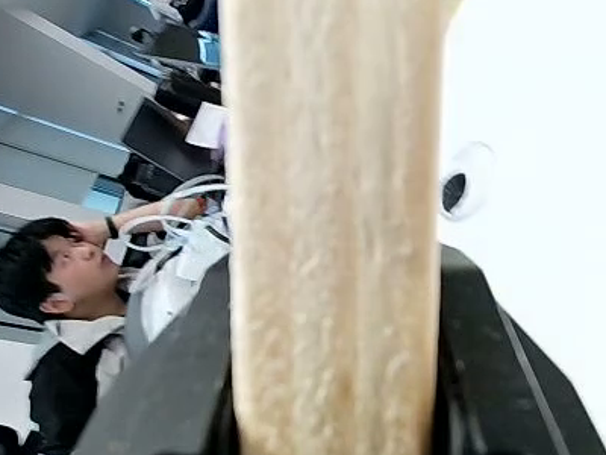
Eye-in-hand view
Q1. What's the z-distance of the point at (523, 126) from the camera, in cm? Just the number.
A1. 25.5

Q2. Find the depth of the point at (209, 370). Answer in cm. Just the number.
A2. 6.3

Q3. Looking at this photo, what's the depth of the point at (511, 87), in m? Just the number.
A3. 0.274

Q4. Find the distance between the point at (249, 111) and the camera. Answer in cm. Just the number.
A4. 5.8

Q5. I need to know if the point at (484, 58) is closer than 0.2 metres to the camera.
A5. nope

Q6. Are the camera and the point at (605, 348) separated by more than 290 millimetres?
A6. nope

